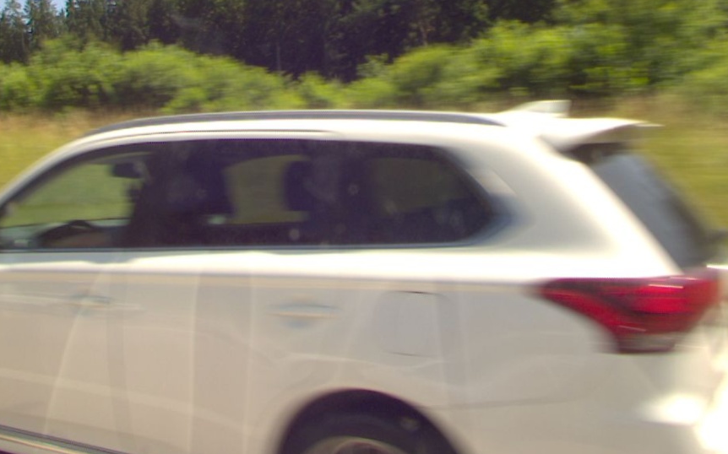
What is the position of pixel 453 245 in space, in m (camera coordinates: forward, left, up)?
(2.98, -0.31, -0.06)

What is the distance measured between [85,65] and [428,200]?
26315mm

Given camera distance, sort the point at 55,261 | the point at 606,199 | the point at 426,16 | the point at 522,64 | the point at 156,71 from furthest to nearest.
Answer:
the point at 426,16 > the point at 156,71 > the point at 522,64 > the point at 55,261 > the point at 606,199

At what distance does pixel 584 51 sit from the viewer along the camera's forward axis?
2022 cm

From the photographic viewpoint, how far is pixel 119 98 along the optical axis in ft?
81.9

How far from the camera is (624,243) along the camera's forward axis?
245 cm

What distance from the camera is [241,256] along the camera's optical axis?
3.19 m

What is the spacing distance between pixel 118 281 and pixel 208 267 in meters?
0.41

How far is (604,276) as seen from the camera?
8.03 ft

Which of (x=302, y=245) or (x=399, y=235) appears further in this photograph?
(x=302, y=245)

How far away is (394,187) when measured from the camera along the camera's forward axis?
284 cm

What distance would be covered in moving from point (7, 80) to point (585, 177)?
29.3 m

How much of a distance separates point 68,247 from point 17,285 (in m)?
0.27

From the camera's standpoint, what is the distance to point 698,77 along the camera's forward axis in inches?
835

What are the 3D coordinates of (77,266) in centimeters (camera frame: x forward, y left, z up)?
(334, 118, -16)

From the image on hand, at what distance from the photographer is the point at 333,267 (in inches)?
112

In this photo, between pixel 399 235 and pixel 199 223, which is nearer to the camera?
pixel 399 235

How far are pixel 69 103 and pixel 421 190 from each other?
25.6 metres

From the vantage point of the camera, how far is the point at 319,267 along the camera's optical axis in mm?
2785

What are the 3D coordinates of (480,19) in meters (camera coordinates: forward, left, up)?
(76.55, -10.50, 18.28)

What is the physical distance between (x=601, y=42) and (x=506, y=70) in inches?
90.2

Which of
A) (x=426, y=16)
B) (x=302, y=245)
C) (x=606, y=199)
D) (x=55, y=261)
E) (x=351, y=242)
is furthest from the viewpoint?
(x=426, y=16)

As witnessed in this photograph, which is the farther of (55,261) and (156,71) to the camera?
(156,71)
